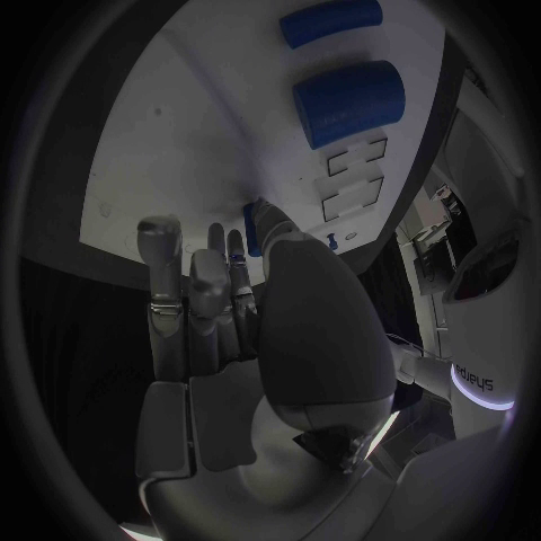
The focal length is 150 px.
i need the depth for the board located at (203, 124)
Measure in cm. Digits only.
6.5

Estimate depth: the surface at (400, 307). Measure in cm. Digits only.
100.3

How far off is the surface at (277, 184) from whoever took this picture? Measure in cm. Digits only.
13.4

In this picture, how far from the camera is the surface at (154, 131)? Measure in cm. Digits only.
5.7

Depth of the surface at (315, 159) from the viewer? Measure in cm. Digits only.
11.5

